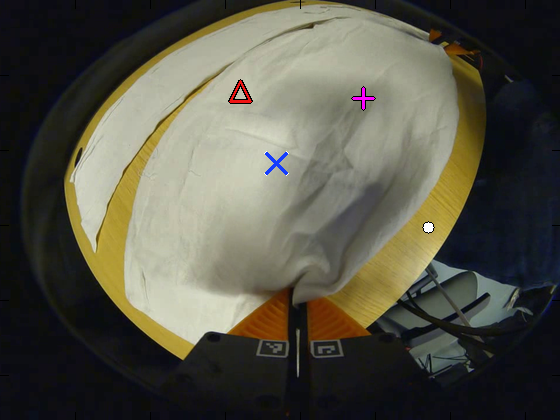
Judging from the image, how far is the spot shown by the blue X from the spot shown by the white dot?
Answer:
roughly 14.9 cm
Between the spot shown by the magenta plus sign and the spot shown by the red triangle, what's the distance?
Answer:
roughly 11.2 cm
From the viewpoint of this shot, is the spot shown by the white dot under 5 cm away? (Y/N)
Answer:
N
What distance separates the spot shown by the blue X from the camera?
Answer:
roughly 13.7 cm
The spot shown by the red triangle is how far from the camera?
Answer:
roughly 14.0 cm
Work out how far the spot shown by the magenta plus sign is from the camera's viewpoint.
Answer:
roughly 12.5 cm
